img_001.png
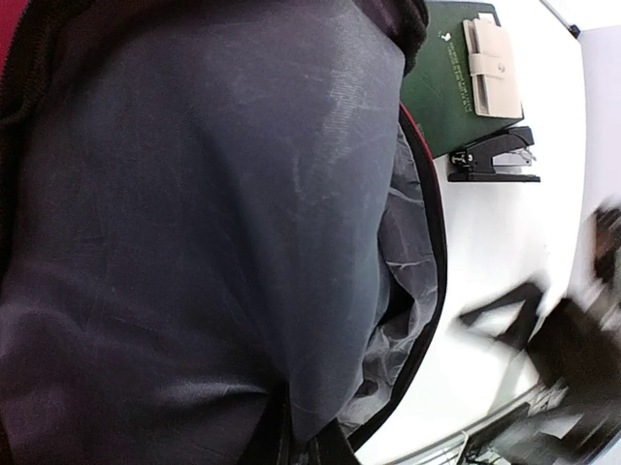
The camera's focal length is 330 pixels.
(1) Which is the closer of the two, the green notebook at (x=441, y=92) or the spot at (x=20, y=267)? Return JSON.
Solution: {"result": "spot at (x=20, y=267)"}
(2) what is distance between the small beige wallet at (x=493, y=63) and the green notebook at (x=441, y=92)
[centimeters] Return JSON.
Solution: {"result_cm": 7.6}
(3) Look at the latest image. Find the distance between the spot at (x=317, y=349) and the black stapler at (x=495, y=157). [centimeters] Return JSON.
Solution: {"result_cm": 31.6}
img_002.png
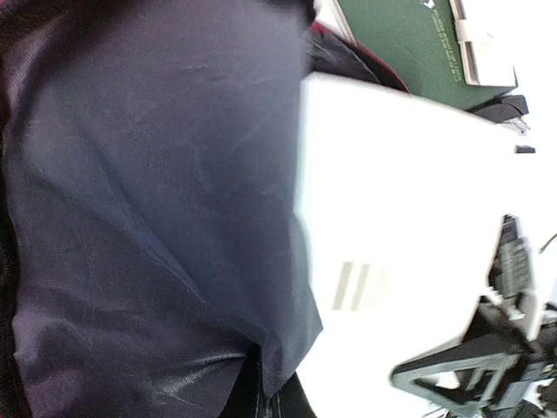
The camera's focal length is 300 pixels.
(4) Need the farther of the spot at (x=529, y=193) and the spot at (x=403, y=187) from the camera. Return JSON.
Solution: {"result": "spot at (x=529, y=193)"}
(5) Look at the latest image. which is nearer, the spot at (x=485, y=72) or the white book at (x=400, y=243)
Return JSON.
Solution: {"result": "white book at (x=400, y=243)"}
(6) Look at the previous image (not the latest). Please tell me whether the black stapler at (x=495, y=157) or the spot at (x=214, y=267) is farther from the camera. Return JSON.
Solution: {"result": "black stapler at (x=495, y=157)"}
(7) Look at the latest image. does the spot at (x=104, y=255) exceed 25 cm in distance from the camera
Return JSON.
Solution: {"result": false}
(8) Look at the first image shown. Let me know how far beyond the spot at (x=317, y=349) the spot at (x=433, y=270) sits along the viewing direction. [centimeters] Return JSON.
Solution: {"result_cm": 16.3}
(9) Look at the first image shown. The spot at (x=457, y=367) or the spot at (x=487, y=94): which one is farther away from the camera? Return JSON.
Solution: {"result": "spot at (x=457, y=367)"}
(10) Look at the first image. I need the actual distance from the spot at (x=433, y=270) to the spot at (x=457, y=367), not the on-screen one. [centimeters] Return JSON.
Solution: {"result_cm": 22.1}
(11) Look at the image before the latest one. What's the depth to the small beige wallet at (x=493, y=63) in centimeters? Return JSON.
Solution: {"result_cm": 26.9}
